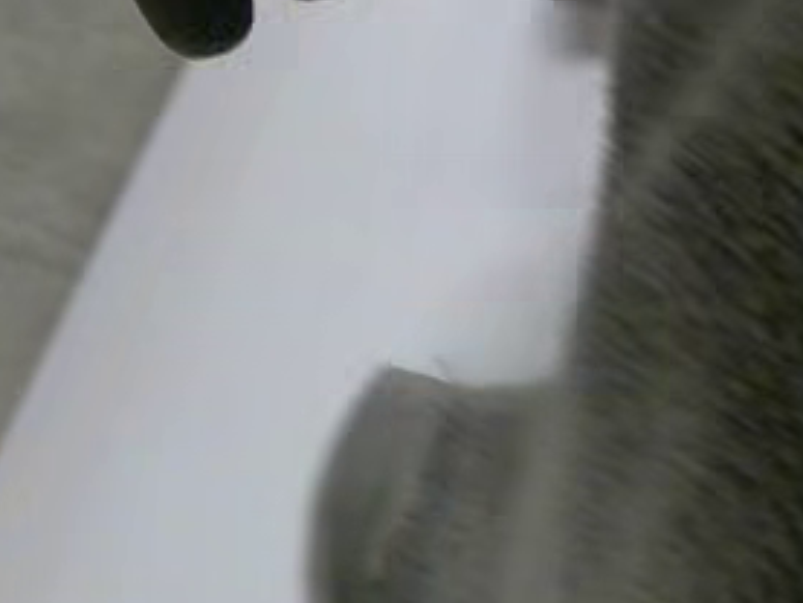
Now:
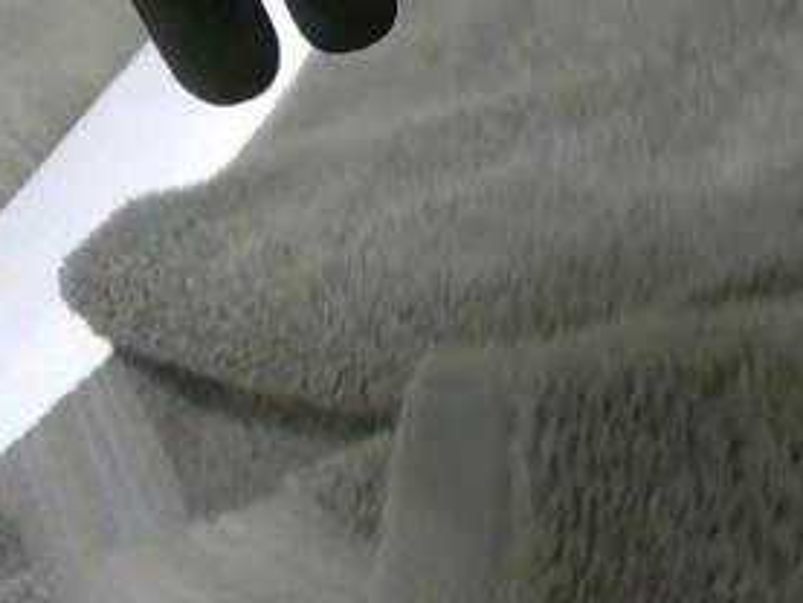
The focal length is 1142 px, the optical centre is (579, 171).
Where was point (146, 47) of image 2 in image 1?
[164, 118]
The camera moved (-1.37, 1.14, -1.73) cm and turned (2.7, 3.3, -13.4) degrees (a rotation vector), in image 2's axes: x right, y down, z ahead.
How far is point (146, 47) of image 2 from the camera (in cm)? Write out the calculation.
Same point in image 1: (164, 118)
Lens distortion: small
Corrected for the turn = (164, 118) rotated by (-2.7, -3.3, 13.4) degrees = (108, 66)
Shift in x = 108 - 146 = -38 px
Pixels from centre = 108 - 579 = -471 px
Depth = (focal length * move right - pixels from centre * move ahead) / shift = (1142 * (-1.37) - (-471) * (-1.73)) / (-38) = (-1564.54 - 814.83) / (-38) = -2379.37 / (-38) = 62.6 cm
